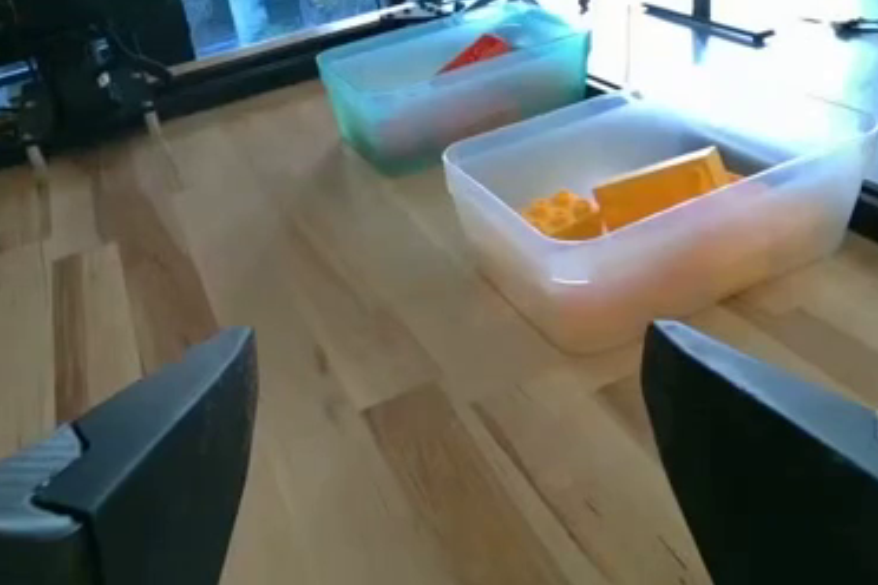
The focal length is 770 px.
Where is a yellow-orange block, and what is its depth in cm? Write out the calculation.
Location: (657, 187)
Opposite edges: (601, 210), (721, 162)
Size in the image = sqrt((721 - 601)^2 + (210 - 162)^2) = 129 px
Actual size: about 6.4 cm
Depth = focal length * actual size / size in the image = 770 * 6.4 / 129 = 38.2 cm
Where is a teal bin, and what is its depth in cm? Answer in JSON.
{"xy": [409, 107], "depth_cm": 52.4}
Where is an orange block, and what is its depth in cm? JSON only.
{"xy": [562, 213], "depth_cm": 42.1}
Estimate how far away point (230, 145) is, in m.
0.65
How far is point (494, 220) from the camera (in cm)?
36.7
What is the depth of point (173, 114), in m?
0.73
